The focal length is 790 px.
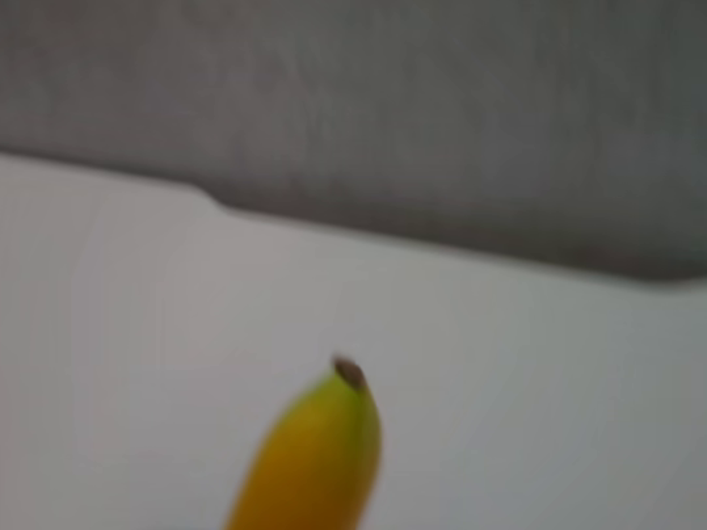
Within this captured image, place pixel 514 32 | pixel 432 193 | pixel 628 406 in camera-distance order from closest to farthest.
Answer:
pixel 628 406 < pixel 514 32 < pixel 432 193

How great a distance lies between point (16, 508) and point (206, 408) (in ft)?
0.34

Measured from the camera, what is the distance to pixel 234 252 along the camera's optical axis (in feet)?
1.92

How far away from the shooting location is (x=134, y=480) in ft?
1.31

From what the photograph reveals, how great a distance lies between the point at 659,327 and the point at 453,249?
174mm

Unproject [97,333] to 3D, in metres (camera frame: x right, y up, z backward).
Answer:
(-0.161, -0.043, -0.505)

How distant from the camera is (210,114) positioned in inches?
24.95

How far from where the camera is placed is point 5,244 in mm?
603

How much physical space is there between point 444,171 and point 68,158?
1.138 ft

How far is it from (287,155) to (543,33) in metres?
0.22

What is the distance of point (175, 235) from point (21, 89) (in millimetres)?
210

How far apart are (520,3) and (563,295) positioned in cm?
19.1

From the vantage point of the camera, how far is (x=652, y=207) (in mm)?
542

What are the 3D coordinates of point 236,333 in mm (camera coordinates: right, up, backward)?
(-74, -43, -502)

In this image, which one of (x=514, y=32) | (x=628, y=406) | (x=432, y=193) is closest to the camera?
(x=628, y=406)

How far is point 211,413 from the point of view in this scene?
17.32 inches

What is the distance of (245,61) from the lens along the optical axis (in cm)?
59.3

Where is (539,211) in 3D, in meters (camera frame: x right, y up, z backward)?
(0.135, 0.039, -0.575)

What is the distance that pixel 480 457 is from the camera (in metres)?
0.41

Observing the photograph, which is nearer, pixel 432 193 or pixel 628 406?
pixel 628 406

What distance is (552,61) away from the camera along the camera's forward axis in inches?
20.12

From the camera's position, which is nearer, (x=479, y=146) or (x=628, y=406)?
(x=628, y=406)

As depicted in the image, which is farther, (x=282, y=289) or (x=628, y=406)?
(x=282, y=289)
